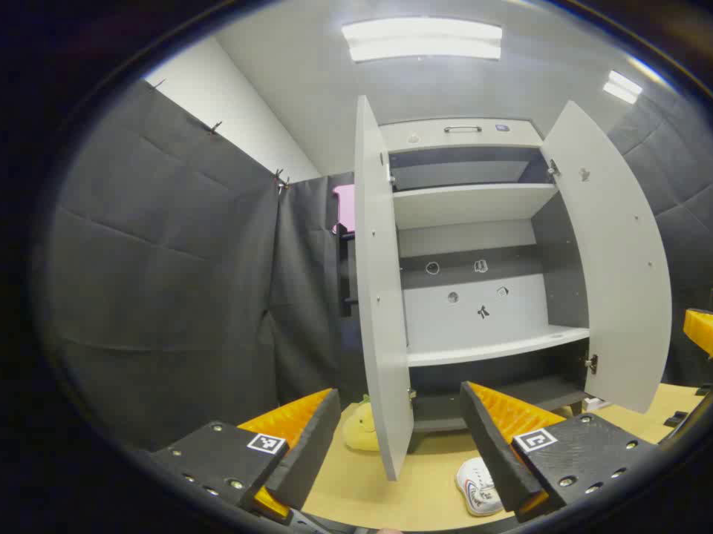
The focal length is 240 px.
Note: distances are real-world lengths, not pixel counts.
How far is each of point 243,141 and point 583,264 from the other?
6.666 ft

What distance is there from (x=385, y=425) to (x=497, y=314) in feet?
1.871

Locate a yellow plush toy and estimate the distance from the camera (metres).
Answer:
(362, 429), 0.506 metres

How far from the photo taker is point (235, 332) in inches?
32.64

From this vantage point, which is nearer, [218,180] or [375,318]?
[375,318]

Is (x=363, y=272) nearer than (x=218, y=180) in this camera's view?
Yes

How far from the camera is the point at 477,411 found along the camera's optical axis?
0.095 meters

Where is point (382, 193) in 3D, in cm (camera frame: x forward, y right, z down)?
(42.2, 4.4, -15.5)

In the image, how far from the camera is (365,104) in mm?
358

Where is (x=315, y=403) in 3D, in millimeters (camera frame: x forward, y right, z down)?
(129, -31, 99)

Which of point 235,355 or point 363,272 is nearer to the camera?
point 363,272

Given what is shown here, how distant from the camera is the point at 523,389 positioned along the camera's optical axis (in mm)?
496

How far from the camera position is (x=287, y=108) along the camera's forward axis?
5.222 ft

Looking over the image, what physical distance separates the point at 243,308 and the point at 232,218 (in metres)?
0.465

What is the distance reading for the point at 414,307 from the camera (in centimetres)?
72.7

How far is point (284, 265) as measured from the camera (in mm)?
966

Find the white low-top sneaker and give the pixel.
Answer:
[478,485]

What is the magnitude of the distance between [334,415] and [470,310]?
0.652 meters

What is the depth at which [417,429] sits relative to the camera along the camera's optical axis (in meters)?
0.436
